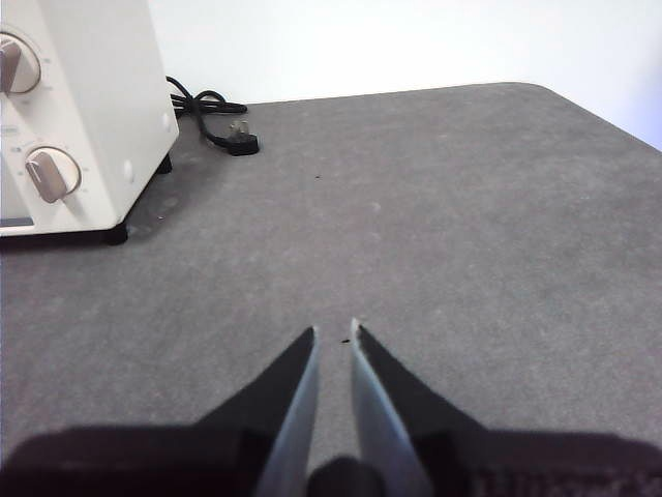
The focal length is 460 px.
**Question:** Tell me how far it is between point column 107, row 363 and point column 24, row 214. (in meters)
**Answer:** 0.155m

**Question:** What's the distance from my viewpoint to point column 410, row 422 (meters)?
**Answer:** 0.081m

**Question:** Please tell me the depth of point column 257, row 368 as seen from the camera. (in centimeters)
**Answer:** 27.8cm

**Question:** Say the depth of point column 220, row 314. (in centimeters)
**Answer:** 32.0cm

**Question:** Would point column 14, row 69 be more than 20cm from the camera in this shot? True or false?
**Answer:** True

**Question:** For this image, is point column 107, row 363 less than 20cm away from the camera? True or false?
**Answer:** False

